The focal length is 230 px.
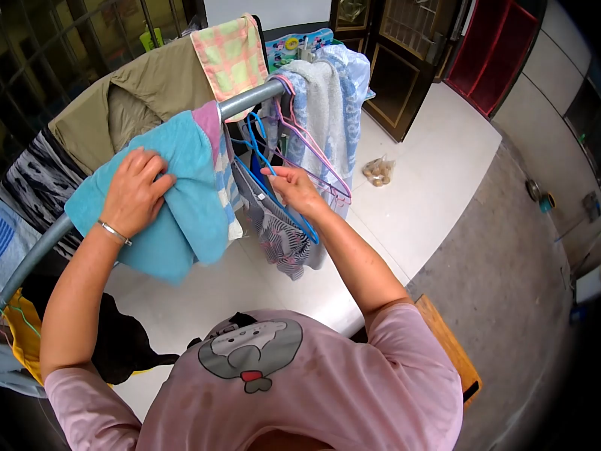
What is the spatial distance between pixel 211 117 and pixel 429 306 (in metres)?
1.311

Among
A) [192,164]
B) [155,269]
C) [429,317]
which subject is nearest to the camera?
[192,164]

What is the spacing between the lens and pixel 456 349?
3.181ft

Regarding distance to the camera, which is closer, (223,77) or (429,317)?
(223,77)

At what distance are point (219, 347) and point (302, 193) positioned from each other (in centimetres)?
28.8

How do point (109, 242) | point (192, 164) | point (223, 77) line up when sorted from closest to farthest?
1. point (109, 242)
2. point (192, 164)
3. point (223, 77)

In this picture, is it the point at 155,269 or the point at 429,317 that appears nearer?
the point at 155,269

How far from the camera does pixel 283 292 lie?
1448 millimetres

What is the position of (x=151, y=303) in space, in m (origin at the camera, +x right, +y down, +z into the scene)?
(-1.010, 0.556, 1.283)

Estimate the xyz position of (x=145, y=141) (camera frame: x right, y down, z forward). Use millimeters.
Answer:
(-221, -120, 262)

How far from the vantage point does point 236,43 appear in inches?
23.93

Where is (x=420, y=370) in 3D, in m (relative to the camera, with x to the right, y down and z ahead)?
(0.140, 0.164, 0.198)

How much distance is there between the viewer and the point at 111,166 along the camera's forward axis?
247 millimetres

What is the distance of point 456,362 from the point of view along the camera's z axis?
970 millimetres

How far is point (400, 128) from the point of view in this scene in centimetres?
193.1

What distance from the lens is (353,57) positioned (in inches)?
15.79

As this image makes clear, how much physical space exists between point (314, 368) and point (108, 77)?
861 mm

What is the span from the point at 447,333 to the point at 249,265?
4.250ft

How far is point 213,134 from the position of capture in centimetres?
32.2

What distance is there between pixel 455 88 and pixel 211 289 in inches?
165.03

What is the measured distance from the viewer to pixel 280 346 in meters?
0.298

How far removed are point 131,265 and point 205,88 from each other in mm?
669

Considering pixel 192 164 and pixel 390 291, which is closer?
pixel 192 164
